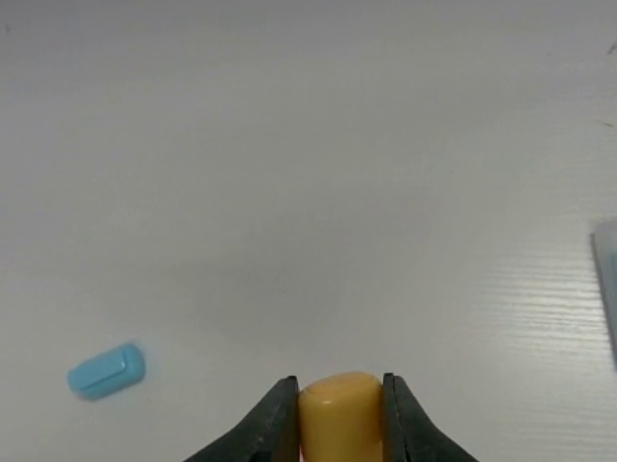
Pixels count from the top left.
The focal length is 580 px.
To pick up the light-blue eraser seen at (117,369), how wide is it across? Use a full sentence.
A gripper closing on the light-blue eraser seen at (117,369) needs an opening of about 2.4cm.
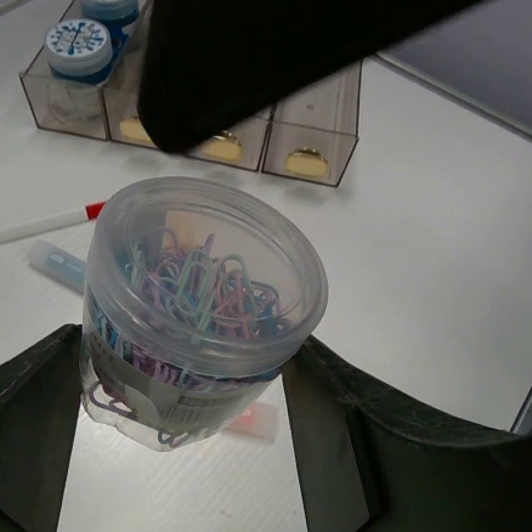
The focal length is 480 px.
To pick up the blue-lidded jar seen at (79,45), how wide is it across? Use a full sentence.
A gripper closing on the blue-lidded jar seen at (79,45) needs an opening of about 6.1cm.
